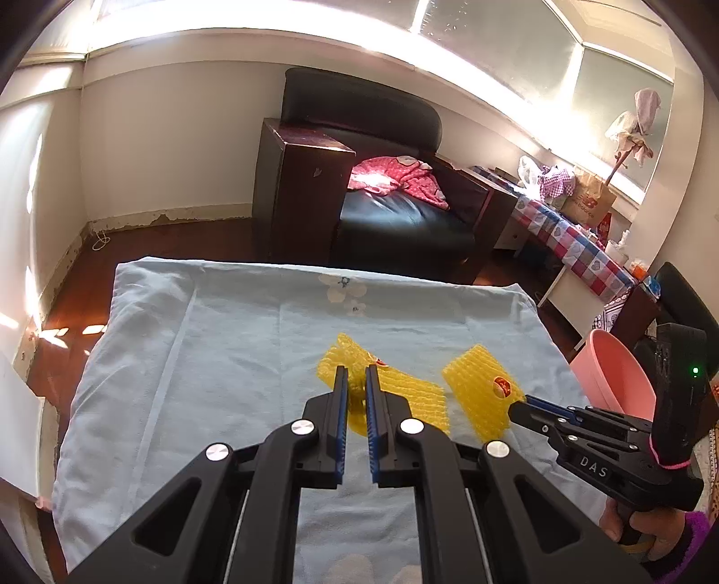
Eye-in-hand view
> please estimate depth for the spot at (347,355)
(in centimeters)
Maybe 15.0 cm.
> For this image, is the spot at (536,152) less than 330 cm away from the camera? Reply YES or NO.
YES.
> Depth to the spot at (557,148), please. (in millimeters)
That's 1595 mm.
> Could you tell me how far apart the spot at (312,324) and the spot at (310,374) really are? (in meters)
Somewhere around 0.054 m.
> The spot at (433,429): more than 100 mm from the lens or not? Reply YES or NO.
NO.
